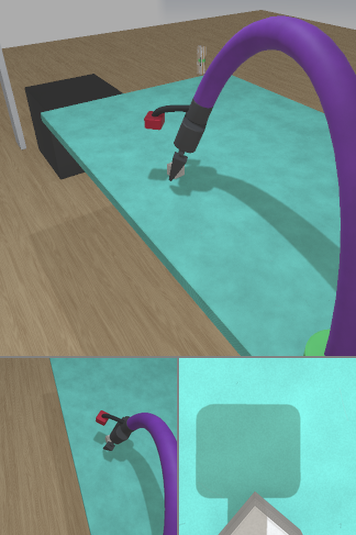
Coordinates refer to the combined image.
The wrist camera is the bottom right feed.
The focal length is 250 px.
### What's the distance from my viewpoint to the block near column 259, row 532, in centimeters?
~9.0 cm

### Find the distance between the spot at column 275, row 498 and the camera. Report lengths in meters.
~0.118 m

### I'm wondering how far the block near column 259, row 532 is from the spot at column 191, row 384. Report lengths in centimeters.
~7.2 cm

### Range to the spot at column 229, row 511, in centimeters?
~11.7 cm

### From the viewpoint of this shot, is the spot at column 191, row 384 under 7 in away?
Yes

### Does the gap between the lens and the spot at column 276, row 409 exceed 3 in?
Yes

